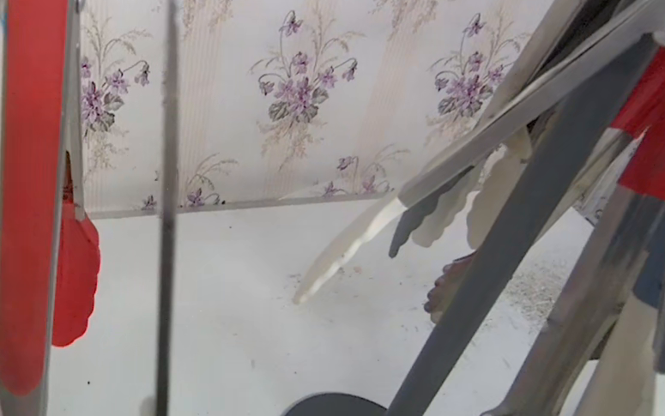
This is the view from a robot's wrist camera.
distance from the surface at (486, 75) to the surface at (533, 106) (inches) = 21.0
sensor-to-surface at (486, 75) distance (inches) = 29.9
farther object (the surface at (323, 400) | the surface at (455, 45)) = surface at (455, 45)
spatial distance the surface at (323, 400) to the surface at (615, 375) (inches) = 10.6
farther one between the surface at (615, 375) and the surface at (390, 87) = surface at (390, 87)
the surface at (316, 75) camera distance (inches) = 25.4
